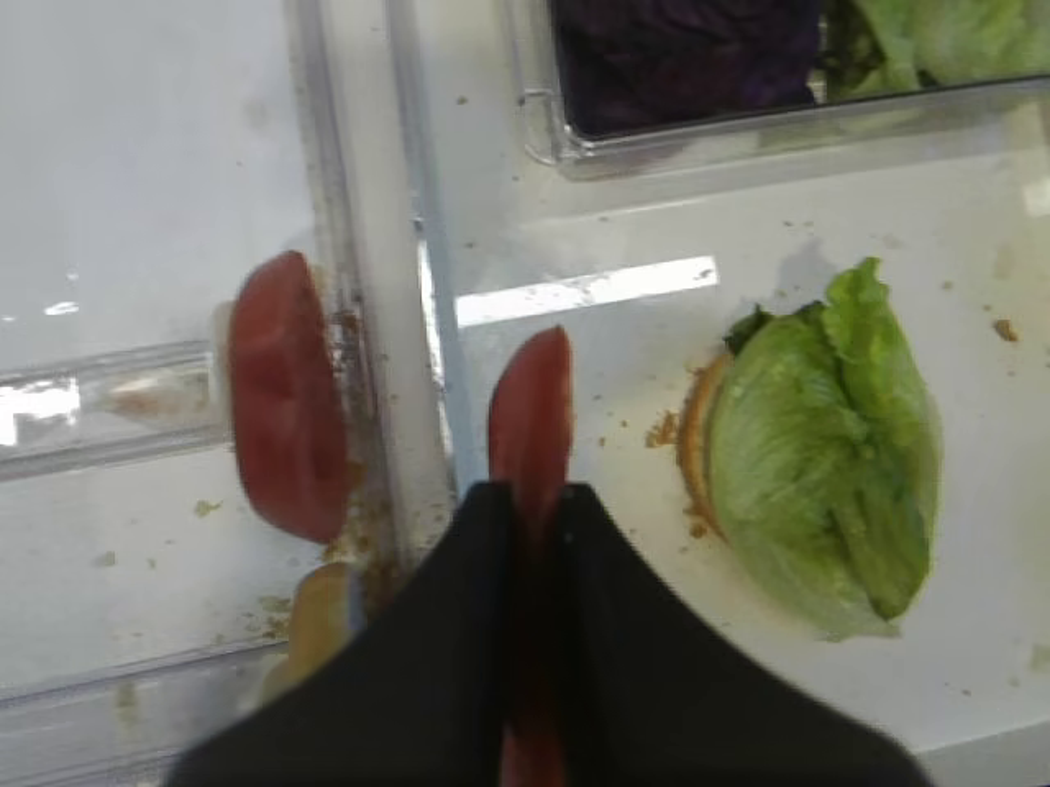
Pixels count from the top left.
Determine the length of the tomato slice at <289, 427>. Answer in centimetres. Roughly is fine.
Around 8 cm, longest side.
Camera-to-tomato slice at <289, 427> range in centimetres? Roughly is fine.
Maybe 21 cm.
